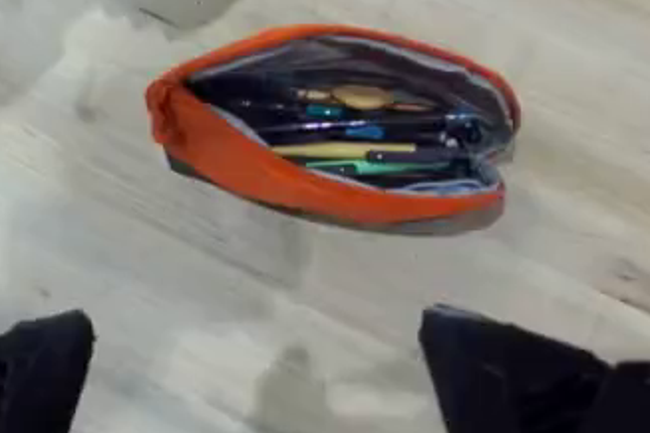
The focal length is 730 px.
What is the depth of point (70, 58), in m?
0.520
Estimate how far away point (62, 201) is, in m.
0.513
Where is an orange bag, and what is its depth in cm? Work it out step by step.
Pixel: (303, 84)
Edge pixels: (310, 211), (350, 28)
Size in pixels = √((350 - 310)² + (211 - 28)²) = 187 px
True size ≈ 10.7 cm
Depth = focal length × true size / size in pixels = 730 × 10.7 / 187 = 41.8 cm
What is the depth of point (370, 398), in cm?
47.8
